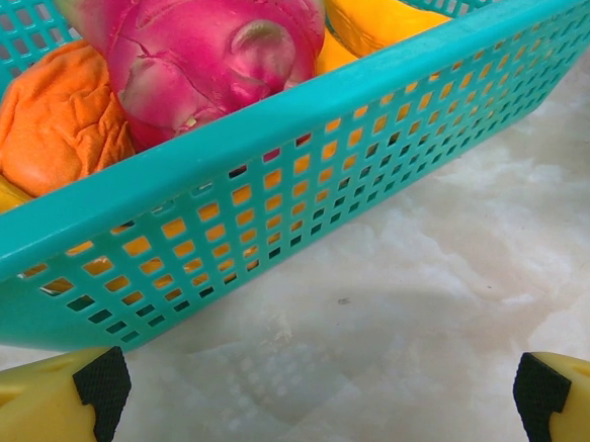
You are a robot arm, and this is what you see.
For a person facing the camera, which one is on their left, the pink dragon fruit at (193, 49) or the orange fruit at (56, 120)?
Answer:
The pink dragon fruit
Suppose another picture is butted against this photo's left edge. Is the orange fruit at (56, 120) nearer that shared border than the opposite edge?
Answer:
Yes
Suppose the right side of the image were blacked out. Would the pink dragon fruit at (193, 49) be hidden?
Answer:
No
